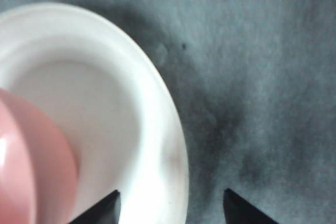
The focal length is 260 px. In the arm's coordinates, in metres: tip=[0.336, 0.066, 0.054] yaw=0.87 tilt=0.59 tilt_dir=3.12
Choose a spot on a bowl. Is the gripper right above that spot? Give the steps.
Bowl: at (18, 189)
Where the gripper would land: (181, 194)
Offset right in the picture ≈ -0.125 m
Offset up in the picture ≈ -0.006 m
Picture right, in the arm's axes = (cos(yaw), sin(yaw)) = (cos(0.87), sin(0.87)) = (0.645, 0.764)
Picture up, in the arm's axes = (-sin(yaw), cos(yaw)) = (-0.764, 0.645)
Move = offset right · picture right + offset up · picture up = -0.125 · (0.645, 0.764) + (-0.006) · (-0.764, 0.645) = (-0.076, -0.099) m
Target = tip + move = (0.336, 0.066) + (-0.076, -0.099) = (0.260, -0.033) m
Distance to move = √((-0.076)² + (-0.099)²) = 0.125 m
Lined up (within 0.02 m)? 0.125 ≥ 0.02, so no
